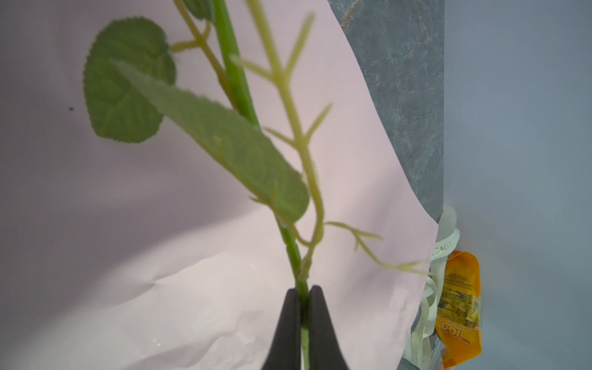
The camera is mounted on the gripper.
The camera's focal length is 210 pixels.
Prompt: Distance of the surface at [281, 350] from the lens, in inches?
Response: 2.4 in

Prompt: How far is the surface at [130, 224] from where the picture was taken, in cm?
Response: 9.1 cm

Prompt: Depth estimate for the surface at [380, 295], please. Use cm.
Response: 25.3 cm

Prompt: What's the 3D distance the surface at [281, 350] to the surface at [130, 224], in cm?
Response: 8.0 cm

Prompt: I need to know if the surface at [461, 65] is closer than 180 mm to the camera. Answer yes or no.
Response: no

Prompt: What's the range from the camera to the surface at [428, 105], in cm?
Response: 29.8 cm

